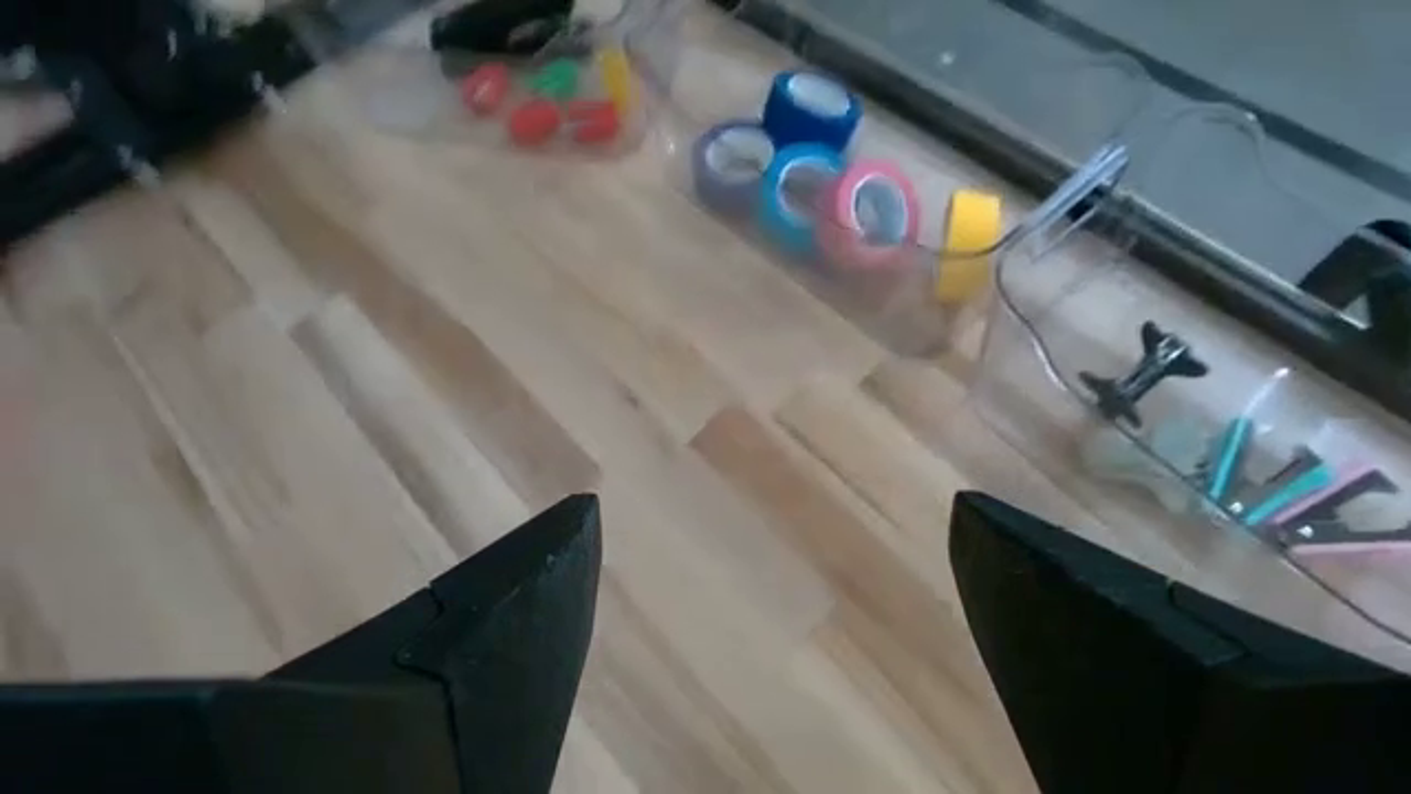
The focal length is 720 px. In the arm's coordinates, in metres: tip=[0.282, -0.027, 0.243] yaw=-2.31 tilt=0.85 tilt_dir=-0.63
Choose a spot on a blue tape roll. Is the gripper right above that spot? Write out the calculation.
Blue tape roll: pixel (810, 109)
Where the gripper would land: (812, 695)
Offset right in the picture: about 0.022 m
Offset up in the picture: about 0.341 m
Picture right, in the arm's axes = (cos(yaw), sin(yaw)) = (cos(-2.31), sin(-2.31)) = (-0.674, -0.739)
Picture up, in the arm's axes = (-sin(yaw), cos(yaw)) = (0.739, -0.674)
Move = offset right * picture right + offset up * picture up = 0.022 * (-0.674, -0.739) + 0.341 * (0.739, -0.674) = (0.237, -0.246) m
Goal = tip + move = (0.282, -0.027) + (0.237, -0.246) = (0.519, -0.273) m
Length of the move = sqrt(0.237^2 + (-0.246)^2) = 0.342 m
Lined up (within 0.02 m)? 0.342 >= 0.02, so no
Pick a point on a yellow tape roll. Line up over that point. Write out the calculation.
Yellow tape roll: pixel (973, 217)
Where the gripper would land: (812, 695)
Offset right in the picture: about 0.101 m
Offset up in the picture: about 0.229 m
Picture right, in the arm's axes = (cos(yaw), sin(yaw)) = (cos(-2.31), sin(-2.31)) = (-0.674, -0.739)
Picture up, in the arm's axes = (-sin(yaw), cos(yaw)) = (0.739, -0.674)
Move = offset right * picture right + offset up * picture up = 0.101 * (-0.674, -0.739) + 0.229 * (0.739, -0.674) = (0.101, -0.229) m
Goal = tip + move = (0.282, -0.027) + (0.101, -0.229) = (0.383, -0.256) m
Length of the move = sqrt(0.101^2 + (-0.229)^2) = 0.250 m
Lined up before moving (within 0.02 m)? 0.250 >= 0.02, so no
